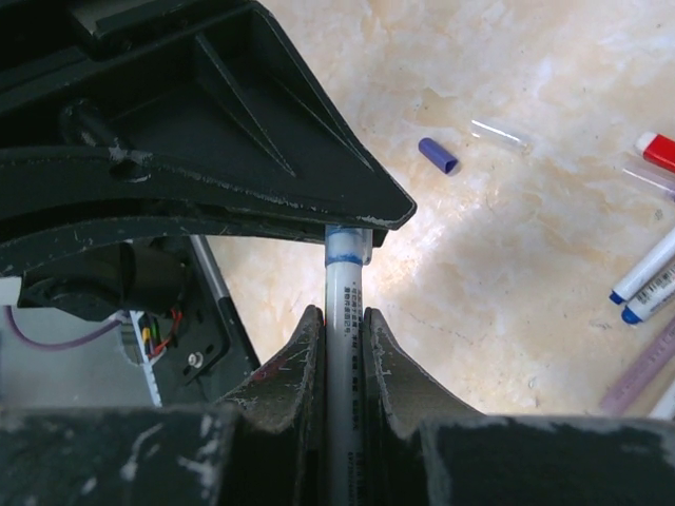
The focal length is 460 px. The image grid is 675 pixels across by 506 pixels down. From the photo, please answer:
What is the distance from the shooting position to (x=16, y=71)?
10.3cm

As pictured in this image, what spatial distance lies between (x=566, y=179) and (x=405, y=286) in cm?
12.7

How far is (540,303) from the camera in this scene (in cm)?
27.0

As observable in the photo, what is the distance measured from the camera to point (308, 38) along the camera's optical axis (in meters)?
0.431

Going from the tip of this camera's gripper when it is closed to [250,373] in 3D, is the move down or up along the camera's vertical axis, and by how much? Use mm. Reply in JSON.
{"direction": "down", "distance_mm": 82}

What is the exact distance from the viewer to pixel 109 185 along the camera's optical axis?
0.109 metres

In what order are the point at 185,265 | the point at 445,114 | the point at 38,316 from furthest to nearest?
1. the point at 38,316
2. the point at 185,265
3. the point at 445,114

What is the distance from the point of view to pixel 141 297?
0.415 m

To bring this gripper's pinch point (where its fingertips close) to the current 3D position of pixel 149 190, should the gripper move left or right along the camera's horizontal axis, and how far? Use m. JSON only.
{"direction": "left", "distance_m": 0.050}

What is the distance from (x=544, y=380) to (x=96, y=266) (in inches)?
13.17

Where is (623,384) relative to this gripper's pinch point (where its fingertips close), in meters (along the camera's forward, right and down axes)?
(0.081, 0.146, 0.048)

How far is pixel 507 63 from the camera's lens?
12.19 inches

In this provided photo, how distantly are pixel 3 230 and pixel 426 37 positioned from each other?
32.8 cm

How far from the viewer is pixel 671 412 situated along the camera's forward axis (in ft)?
0.712

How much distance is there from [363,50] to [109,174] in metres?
0.331

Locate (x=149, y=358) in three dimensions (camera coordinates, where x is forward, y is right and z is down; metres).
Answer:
(0.466, -0.188, 0.107)

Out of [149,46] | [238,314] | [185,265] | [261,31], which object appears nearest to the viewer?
[149,46]

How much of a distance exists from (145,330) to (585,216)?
1.381 ft

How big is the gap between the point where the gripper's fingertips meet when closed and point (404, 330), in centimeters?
17.9

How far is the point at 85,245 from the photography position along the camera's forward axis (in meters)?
0.131

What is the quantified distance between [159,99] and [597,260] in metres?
0.242

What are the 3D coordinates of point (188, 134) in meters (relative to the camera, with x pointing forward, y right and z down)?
(0.124, -0.040, -0.032)

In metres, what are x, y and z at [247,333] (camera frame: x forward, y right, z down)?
(0.412, -0.080, 0.072)

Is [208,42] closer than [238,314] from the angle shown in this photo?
Yes

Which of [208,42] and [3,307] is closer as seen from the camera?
[208,42]

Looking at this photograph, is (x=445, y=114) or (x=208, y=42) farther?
(x=445, y=114)

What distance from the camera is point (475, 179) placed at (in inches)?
12.16
